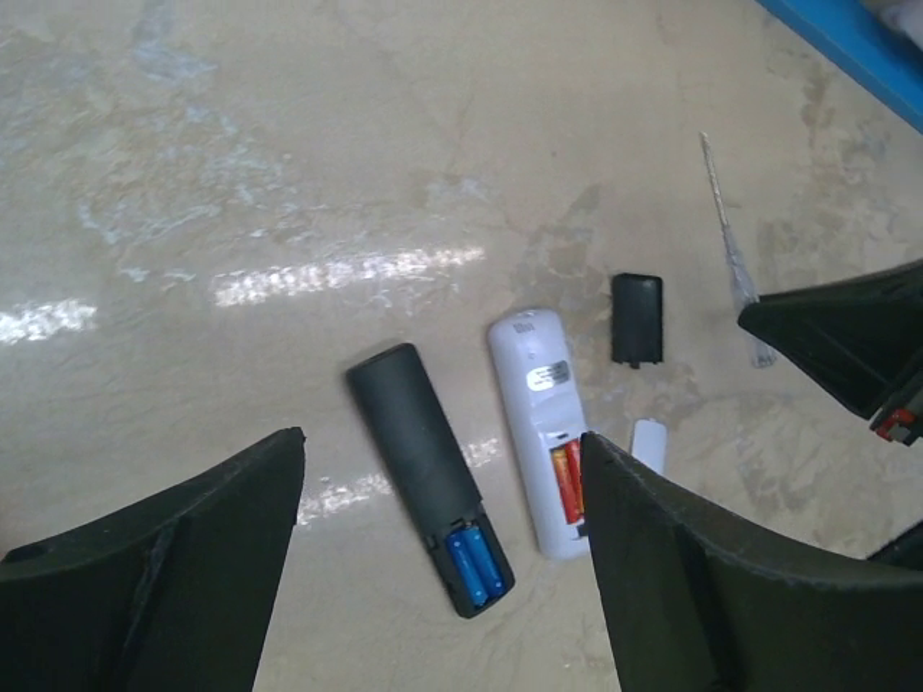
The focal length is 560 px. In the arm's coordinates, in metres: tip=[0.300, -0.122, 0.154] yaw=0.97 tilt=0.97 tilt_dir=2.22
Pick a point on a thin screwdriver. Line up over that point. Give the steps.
Thin screwdriver: pixel (757, 361)
Where the gripper would land: (331, 414)
Offset right in the image ≈ 0.312 m
Offset up in the image ≈ 0.032 m
Image right, in the arm's axes = (cos(yaw), sin(yaw)) = (cos(0.97), sin(0.97)) = (0.565, 0.825)
Image up, in the arm's axes = (-sin(yaw), cos(yaw)) = (-0.825, 0.565)
Move = offset right × image right + offset up × image up = 0.312 × (0.565, 0.825) + 0.032 × (-0.825, 0.565) = (0.150, 0.275) m
Goal = tip + move = (0.300, -0.122) + (0.150, 0.275) = (0.450, 0.153) m
Distance to move = √(0.150² + 0.275²) = 0.313 m
Lined up already (within 0.02 m)? 0.313 ≥ 0.02, so no
